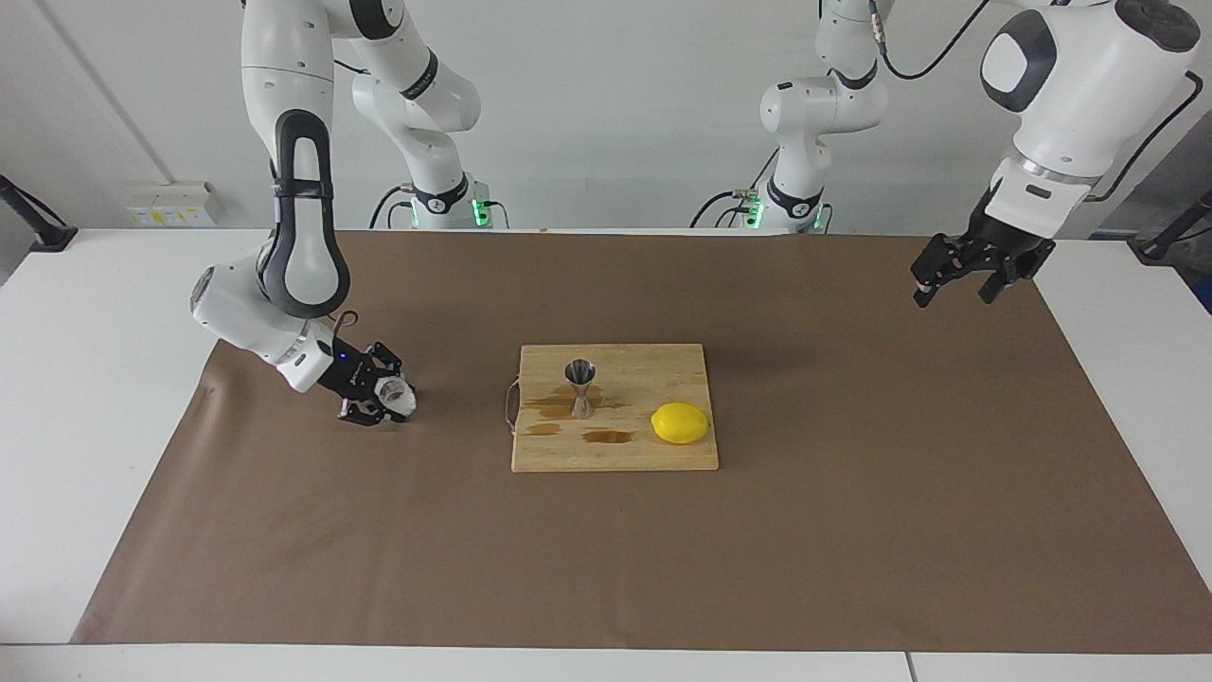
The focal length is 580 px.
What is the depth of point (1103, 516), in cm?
90.4
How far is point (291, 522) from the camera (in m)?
0.877
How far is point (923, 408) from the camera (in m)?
1.005
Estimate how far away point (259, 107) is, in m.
0.724
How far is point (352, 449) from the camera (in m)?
0.946
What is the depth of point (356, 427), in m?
0.971
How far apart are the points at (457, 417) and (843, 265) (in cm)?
82.2
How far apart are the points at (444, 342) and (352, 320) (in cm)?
18.8
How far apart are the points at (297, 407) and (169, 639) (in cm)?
36.2
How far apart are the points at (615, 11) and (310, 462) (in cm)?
127.2
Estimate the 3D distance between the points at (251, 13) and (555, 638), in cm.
88.9
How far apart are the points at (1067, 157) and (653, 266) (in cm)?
73.7
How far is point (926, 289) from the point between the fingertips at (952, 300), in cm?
6.4
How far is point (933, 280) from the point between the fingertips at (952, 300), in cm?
7.2
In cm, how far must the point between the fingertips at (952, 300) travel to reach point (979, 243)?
10.9
